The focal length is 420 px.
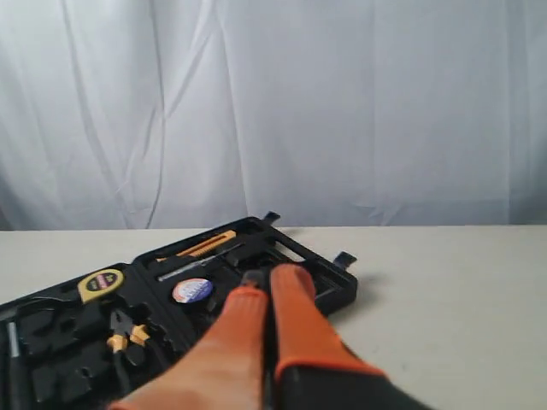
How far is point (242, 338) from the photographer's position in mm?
80

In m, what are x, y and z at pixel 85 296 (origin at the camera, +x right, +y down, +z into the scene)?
(-0.243, 0.143, 0.555)

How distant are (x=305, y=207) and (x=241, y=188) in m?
0.133

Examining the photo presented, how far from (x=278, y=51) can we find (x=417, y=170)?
323 millimetres

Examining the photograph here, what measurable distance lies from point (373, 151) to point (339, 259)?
251 millimetres

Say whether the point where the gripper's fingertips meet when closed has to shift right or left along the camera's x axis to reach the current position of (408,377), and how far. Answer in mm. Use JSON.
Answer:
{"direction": "right", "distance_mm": 135}

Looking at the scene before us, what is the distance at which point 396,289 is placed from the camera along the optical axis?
55.7cm

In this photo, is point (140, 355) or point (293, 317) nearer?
point (293, 317)

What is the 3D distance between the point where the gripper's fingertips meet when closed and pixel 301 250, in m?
0.514

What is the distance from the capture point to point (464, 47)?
0.668m

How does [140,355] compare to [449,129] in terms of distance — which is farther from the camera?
[449,129]

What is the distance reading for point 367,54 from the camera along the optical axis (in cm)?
69.8

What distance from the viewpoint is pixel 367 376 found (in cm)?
6.9

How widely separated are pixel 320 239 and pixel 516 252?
28.4 centimetres

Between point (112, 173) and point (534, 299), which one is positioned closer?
point (534, 299)

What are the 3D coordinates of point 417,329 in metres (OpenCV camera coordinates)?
(0.165, 0.162, 0.483)

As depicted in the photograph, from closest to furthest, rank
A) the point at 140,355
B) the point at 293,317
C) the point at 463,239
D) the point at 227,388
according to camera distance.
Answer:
the point at 227,388 < the point at 293,317 < the point at 140,355 < the point at 463,239

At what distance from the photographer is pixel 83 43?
0.784 metres

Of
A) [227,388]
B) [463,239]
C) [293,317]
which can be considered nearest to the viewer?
[227,388]

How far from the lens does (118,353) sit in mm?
459

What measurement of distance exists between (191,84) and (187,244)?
0.991 ft

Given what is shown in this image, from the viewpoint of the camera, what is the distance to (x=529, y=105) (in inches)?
26.84

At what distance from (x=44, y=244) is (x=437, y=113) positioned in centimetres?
74.0

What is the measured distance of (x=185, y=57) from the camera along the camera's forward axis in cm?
76.1

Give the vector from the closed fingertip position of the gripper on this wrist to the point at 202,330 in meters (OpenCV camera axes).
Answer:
(-0.079, 0.134, 0.368)

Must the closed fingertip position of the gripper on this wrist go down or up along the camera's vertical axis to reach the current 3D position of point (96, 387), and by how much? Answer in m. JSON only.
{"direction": "down", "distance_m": 0.167}

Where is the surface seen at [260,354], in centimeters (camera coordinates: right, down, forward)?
(-0.2, 3.0, 7.7)
